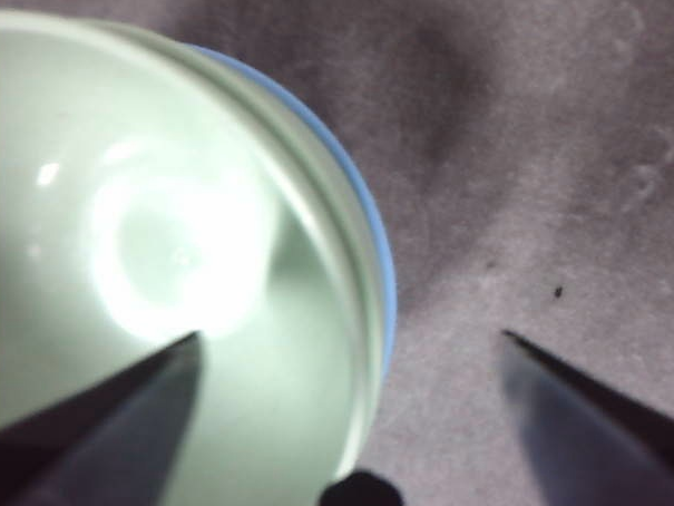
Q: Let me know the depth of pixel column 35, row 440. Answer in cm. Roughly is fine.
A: 8 cm.
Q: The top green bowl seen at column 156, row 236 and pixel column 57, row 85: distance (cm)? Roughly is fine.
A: 6 cm.
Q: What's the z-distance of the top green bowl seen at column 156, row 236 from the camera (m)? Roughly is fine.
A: 0.17 m.
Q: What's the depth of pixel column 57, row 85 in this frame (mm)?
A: 132 mm.
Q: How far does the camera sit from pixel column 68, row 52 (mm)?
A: 122 mm.
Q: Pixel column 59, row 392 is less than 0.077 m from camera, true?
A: No.
